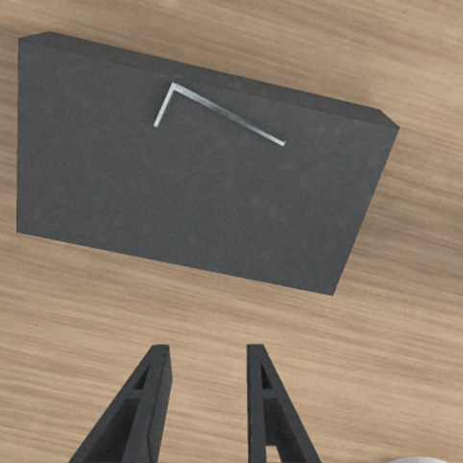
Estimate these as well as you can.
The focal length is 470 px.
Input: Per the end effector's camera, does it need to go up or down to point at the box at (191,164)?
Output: up
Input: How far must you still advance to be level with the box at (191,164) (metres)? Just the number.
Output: 0.099
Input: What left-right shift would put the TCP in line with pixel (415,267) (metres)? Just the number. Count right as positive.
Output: 0.110
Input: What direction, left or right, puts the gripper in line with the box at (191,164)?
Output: left
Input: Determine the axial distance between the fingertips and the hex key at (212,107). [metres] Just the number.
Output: 0.095
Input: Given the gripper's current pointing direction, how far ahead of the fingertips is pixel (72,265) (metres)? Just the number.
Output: 0.137
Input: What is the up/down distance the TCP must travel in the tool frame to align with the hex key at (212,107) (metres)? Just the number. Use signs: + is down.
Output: -0.050
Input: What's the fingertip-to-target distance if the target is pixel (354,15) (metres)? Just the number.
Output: 0.167
